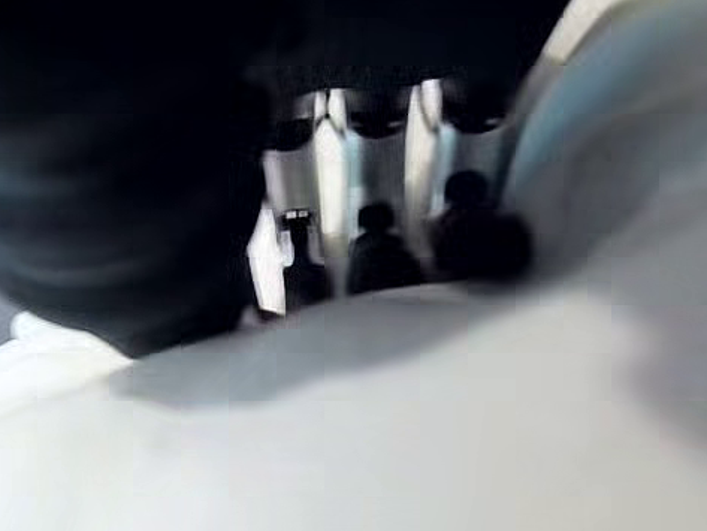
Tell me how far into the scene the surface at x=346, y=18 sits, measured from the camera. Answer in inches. Approx. 2.1 in.
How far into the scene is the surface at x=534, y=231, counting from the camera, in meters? Approx. 0.085 m.
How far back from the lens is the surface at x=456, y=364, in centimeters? Approx. 6.5 cm.
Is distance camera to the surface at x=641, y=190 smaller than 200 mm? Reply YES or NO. YES.
